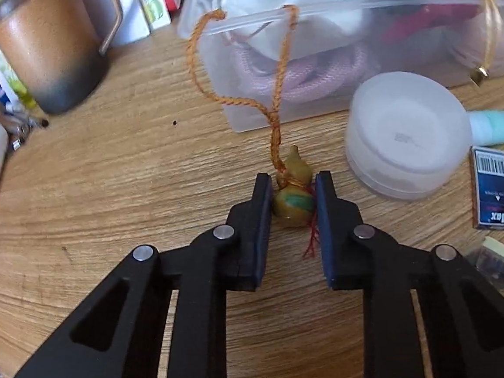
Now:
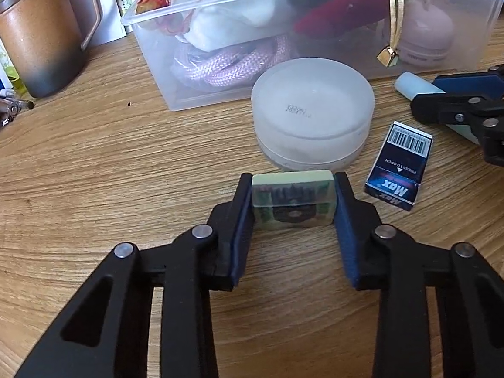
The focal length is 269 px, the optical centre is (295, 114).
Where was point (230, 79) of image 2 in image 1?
[305, 93]
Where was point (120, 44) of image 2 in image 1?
[144, 45]
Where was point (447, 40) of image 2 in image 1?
out of view
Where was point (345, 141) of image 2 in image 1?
[450, 168]
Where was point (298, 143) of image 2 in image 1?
[411, 176]
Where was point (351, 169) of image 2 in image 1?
[442, 189]
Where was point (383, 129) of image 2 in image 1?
hidden
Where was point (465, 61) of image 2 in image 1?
out of view
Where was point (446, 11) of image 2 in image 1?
out of view
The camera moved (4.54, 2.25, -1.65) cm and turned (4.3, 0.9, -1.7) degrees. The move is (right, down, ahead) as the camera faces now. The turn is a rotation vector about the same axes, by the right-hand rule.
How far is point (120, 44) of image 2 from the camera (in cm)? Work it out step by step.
In image 1: (144, 45)
Lens distortion: too large to triangulate
Estimated depth ≈ 24.4 cm
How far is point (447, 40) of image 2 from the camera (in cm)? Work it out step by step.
In image 1: out of view, so can't triangulate
Estimated depth ≈ 17.2 cm
